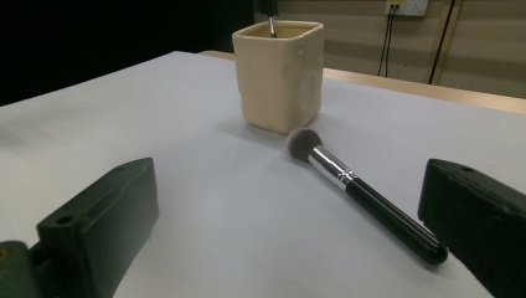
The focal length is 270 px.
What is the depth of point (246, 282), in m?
0.174
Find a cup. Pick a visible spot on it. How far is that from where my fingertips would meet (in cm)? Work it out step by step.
Where the fingertips would meet: pixel (284, 164), depth ≈ 11.2 cm
Cup: pixel (278, 75), depth ≈ 26.9 cm
Ahead = object depth - fingertip depth = 26.9 - 11.2 = 15.7 cm
Right of the fingertips ≈ 0.7 cm
Down from the fingertips ≈ -7.9 cm
Total distance = sqrt(ahead^2 + right^2 + down^2) = sqrt(15.7^2 + 0.7^2 + (-7.9)^2) = 17.6 cm
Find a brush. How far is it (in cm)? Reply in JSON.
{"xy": [362, 196], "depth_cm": 21.0}
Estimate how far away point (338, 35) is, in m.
1.453
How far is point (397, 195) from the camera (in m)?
0.225
